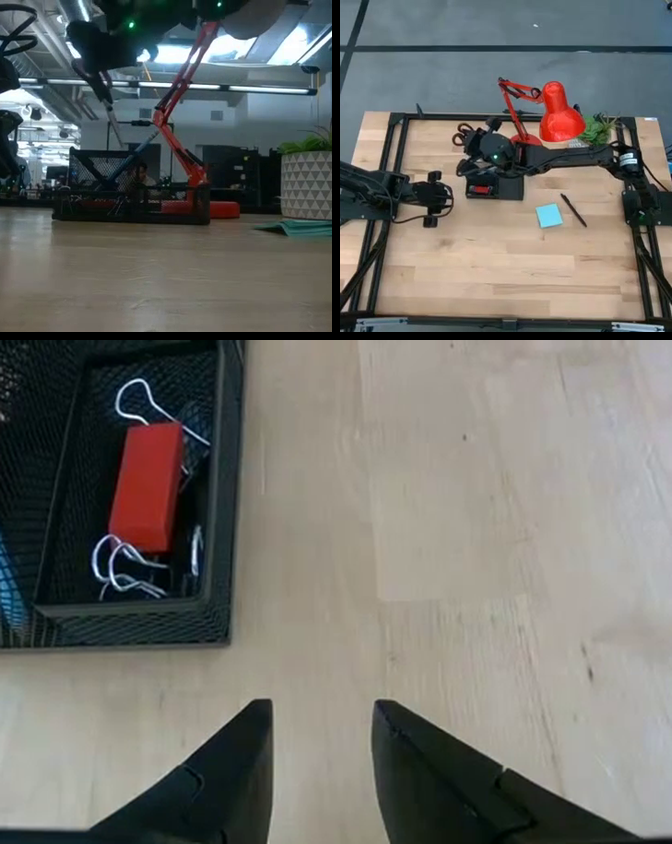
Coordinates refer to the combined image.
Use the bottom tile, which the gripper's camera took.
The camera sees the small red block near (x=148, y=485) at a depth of 174mm.
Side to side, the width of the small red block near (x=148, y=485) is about 22mm.
